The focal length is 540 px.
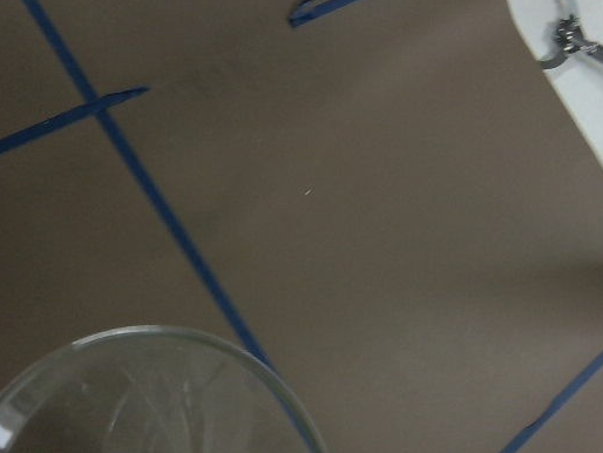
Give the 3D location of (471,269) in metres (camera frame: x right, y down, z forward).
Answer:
(0.146, 0.037, 0.469)

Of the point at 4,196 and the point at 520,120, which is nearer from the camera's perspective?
the point at 4,196

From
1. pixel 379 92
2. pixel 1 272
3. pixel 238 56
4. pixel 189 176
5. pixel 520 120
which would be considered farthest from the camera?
pixel 520 120

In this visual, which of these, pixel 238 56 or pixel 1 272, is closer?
pixel 1 272

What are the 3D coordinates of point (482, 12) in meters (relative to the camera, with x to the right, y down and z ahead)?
(0.175, -0.207, 0.526)

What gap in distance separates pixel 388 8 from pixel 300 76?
0.115 m

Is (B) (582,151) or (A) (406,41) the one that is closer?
(A) (406,41)

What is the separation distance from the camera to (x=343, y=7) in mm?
474

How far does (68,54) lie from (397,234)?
286mm

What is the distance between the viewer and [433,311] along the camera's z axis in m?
0.450

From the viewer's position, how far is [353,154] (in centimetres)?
45.2

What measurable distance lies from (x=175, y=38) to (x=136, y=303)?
20.4 centimetres

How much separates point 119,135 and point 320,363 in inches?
8.80

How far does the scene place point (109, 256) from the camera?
37.4cm

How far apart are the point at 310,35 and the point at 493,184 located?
0.687 ft

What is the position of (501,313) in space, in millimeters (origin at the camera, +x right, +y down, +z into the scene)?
(173, 75, 472)

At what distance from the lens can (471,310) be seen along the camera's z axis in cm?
46.2

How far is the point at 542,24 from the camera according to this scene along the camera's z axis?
0.692 meters

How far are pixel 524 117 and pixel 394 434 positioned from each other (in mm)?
315

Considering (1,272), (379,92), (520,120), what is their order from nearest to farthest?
(1,272), (379,92), (520,120)

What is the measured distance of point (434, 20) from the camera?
505 mm

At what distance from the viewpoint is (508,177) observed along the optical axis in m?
0.501

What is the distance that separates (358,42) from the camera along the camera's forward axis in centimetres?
47.3
